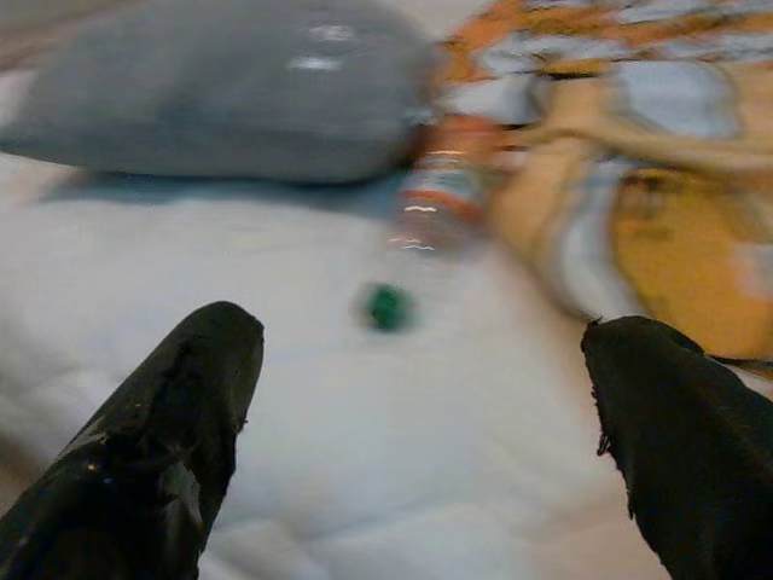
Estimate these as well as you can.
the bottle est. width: 5.9 centimeters.
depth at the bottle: 34.1 centimeters.
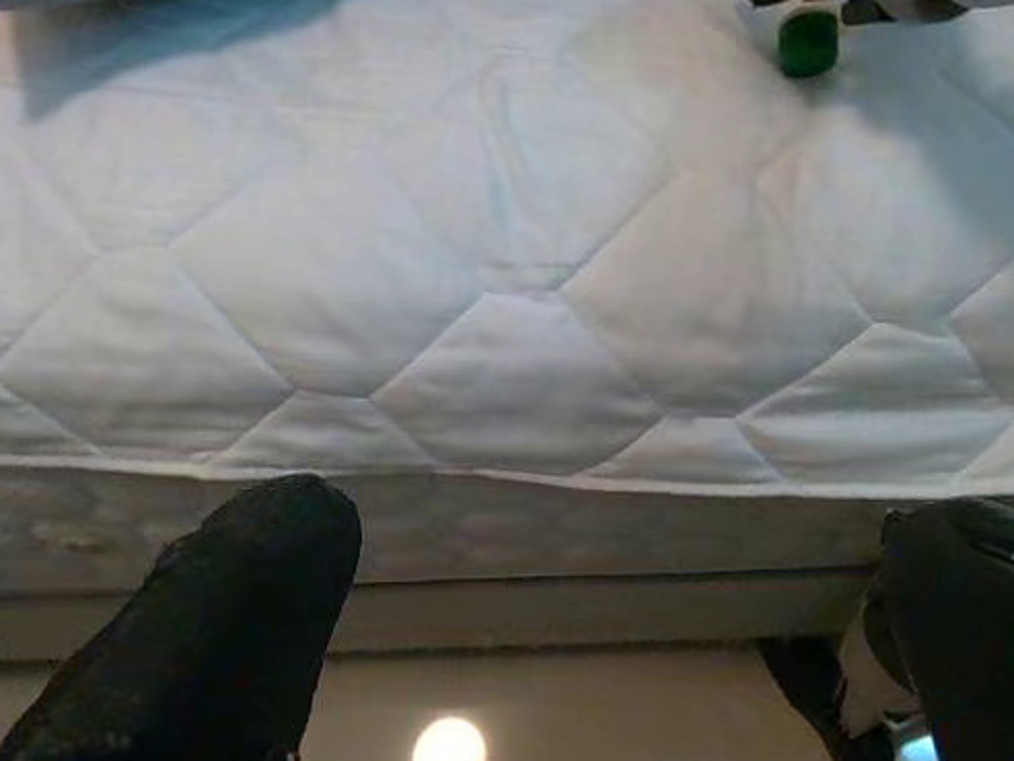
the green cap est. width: 2.7 centimeters.
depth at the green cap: 39.2 centimeters.
